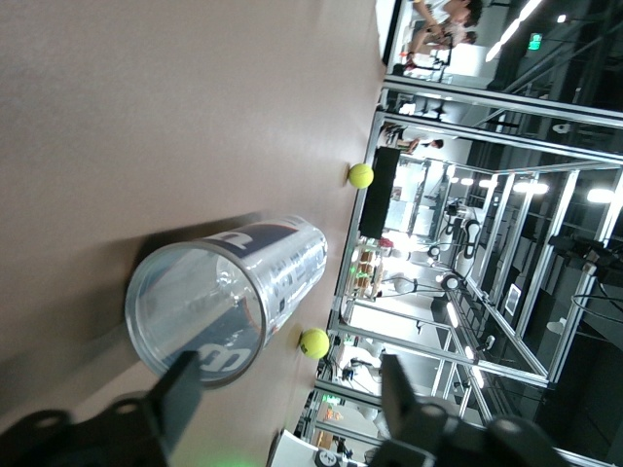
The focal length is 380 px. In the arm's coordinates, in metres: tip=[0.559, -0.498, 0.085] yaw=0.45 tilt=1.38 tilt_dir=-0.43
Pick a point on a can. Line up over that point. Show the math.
Can: pixel (212, 296)
Where the gripper would land: (105, 324)
Error right in the picture ≈ 0.053 m
Error up in the picture ≈ -0.062 m, after correcting for the viewing angle (in raw pixels, the point is above the landing spot)
Picture right, in the arm's axes = (cos(yaw), sin(yaw)) = (cos(0.45), sin(0.45)) = (0.900, 0.435)
Picture up, in the arm's axes = (-sin(yaw), cos(yaw)) = (-0.435, 0.900)
Move = error right * picture right + error up * picture up = 0.053 * (0.900, 0.435) + (-0.062) * (-0.435, 0.900) = (0.075, -0.033) m
Goal = tip + move = (0.559, -0.498) + (0.075, -0.033) = (0.634, -0.531) m
Length of the move = sqrt(0.075^2 + (-0.033)^2) = 0.082 m
Already lined up (within 0.02 m)? 0.082 >= 0.02, so no
